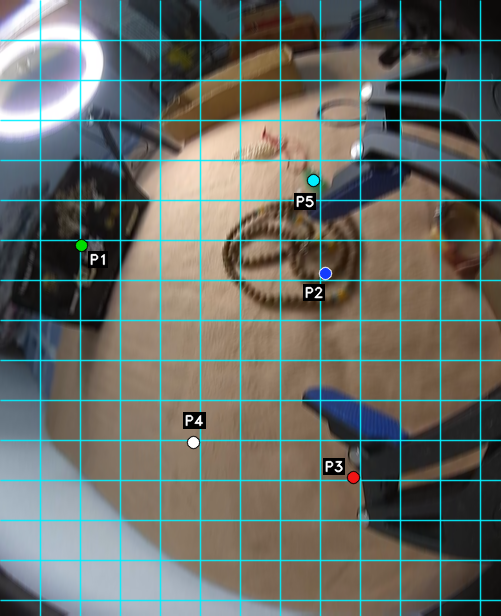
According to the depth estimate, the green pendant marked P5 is 0.194 m from the camera.
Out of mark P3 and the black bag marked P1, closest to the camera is mark P3.
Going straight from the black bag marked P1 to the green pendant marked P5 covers 0.310 m.
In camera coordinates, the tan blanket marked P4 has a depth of 0.181 m.
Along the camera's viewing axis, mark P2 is 0.168 m out.
